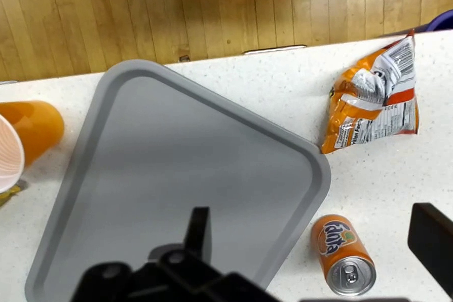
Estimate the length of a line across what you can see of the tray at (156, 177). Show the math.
Actual size: about 30.5 cm
Edge pixels: (63, 178), (285, 260)
Size in the image = sqrt((285 - 63)^2 + (260 - 178)^2) = 237 px
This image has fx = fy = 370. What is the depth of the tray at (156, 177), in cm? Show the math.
Depth = focal length * actual size / size in the image = 370 * 30.5 / 237 = 47.6 cm
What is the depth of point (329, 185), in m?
0.464
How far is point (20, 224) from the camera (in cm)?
50.9
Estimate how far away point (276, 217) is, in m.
0.496
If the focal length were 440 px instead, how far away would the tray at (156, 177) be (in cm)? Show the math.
Depth = focal length * actual size / size in the image = 440 * 30.5 / 237 = 56.6 cm
